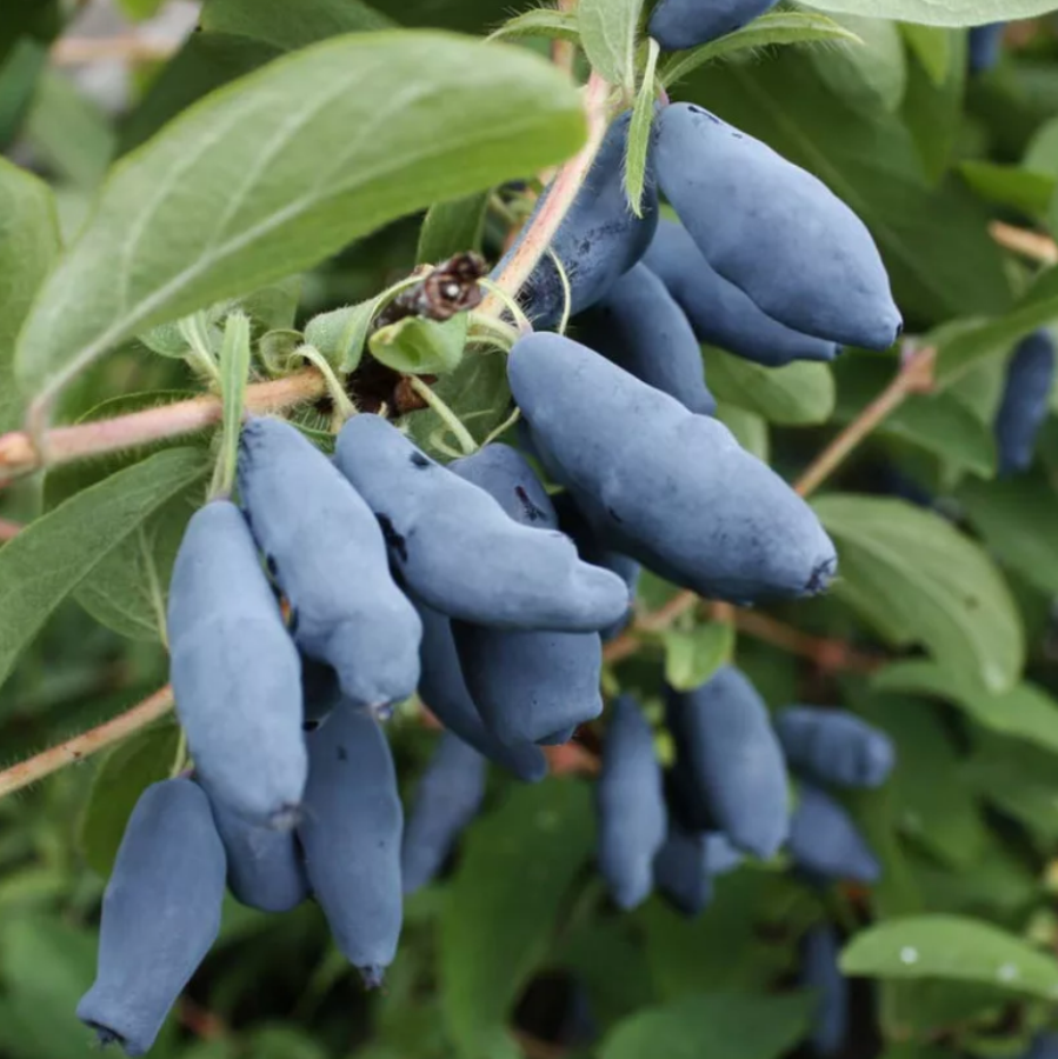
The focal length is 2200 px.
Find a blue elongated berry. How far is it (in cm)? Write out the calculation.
Pixel: (665, 478)
Opposite edges: (510, 358), (818, 591)
Size in the image = √((818 − 510)² + (591 − 358)²) = 386 px
Physical size ≈ 3.1 cm
Depth = focal length × physical size / size in the image = 2200 × 3.1 / 386 = 17.7 cm
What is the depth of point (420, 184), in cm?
16.2
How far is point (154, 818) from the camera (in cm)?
19.0
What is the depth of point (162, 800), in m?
0.191
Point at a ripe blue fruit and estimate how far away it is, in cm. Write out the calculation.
Pixel: (234, 670)
Opposite edges: (206, 505), (265, 823)
Size in the image = √((265 − 206)² + (823 − 505)²) = 323 px
Physical size ≈ 2.4 cm
Depth = focal length × physical size / size in the image = 2200 × 2.4 / 323 = 16.3 cm
